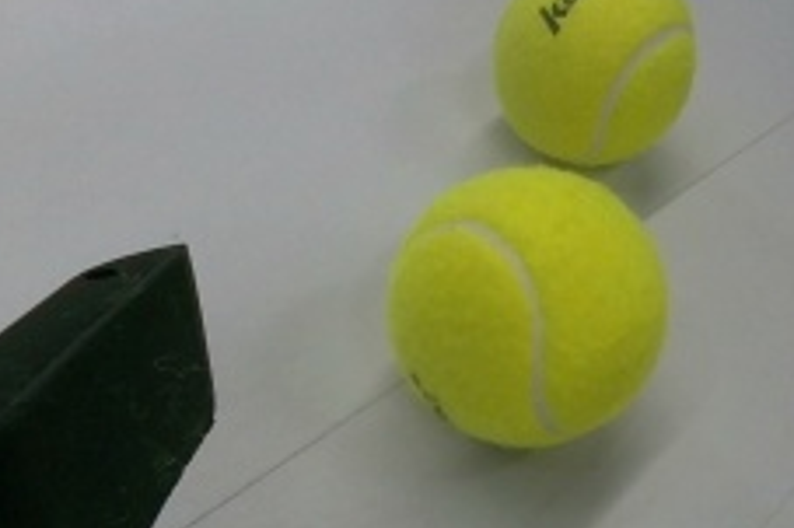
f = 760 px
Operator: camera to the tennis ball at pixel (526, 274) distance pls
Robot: Roughly 15.4 centimetres from the viewpoint.
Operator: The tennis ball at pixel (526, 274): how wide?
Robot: Around 6.1 centimetres, I'd say.
